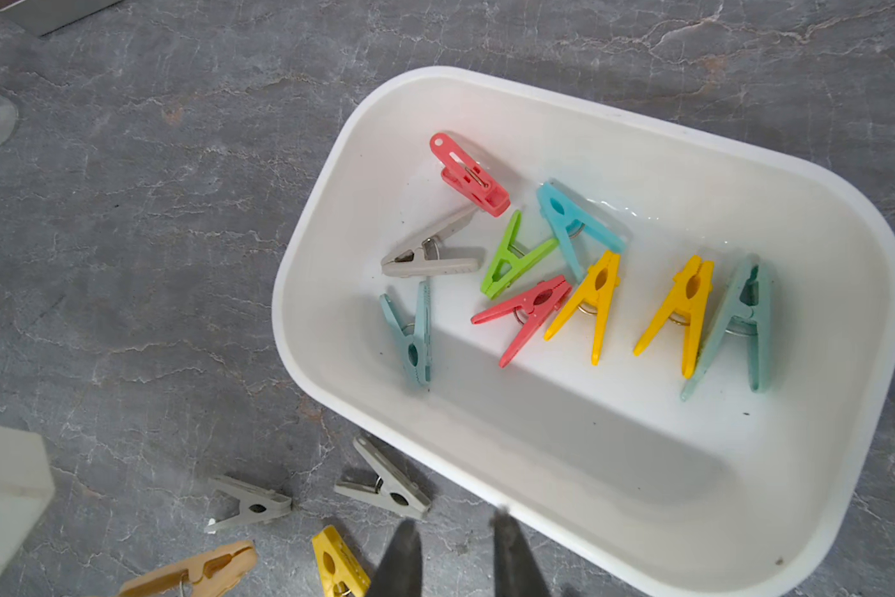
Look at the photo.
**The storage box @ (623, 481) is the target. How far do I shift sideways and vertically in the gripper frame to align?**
86 mm right / 83 mm down

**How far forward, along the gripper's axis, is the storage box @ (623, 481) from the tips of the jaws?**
Approx. 94 mm

